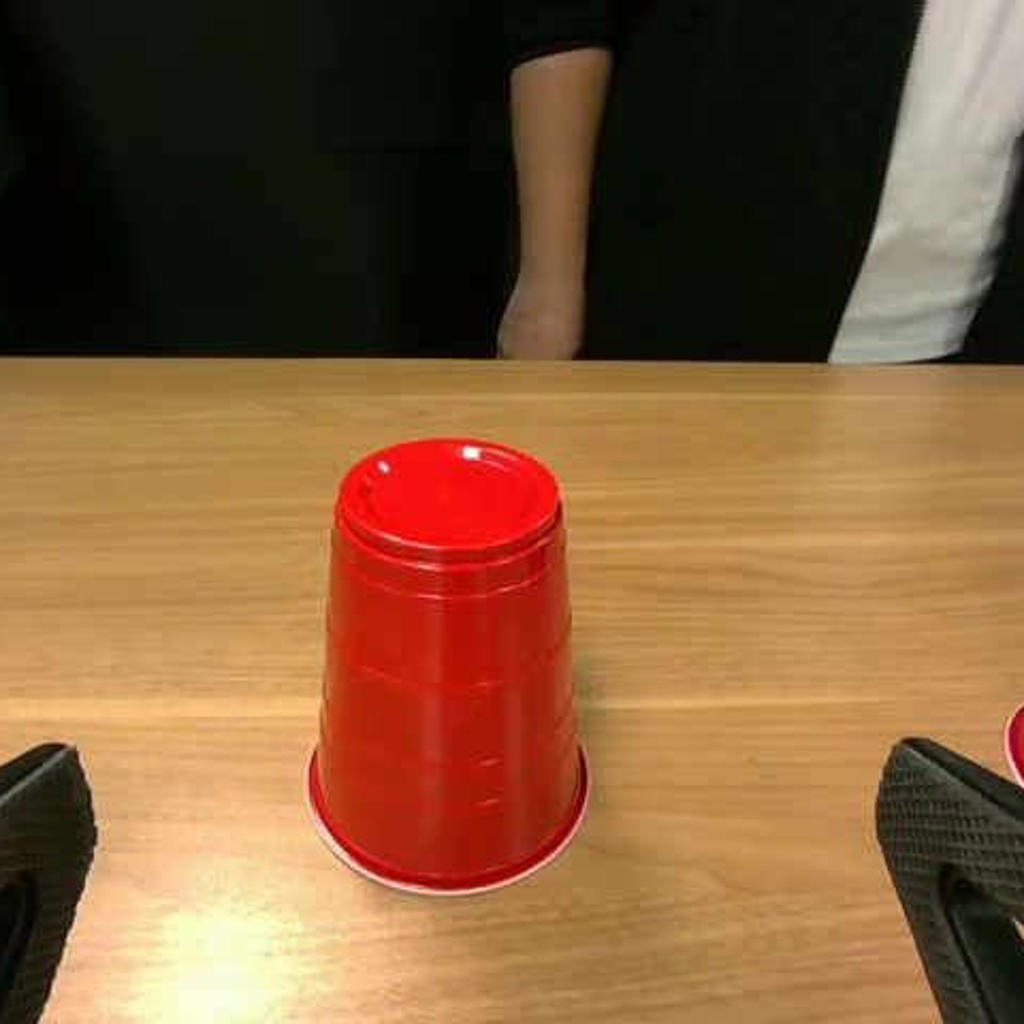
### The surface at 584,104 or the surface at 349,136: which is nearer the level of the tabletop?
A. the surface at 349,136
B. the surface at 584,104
A

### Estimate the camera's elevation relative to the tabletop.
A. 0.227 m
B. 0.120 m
A

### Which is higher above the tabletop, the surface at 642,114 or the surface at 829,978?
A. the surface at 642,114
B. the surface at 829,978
A

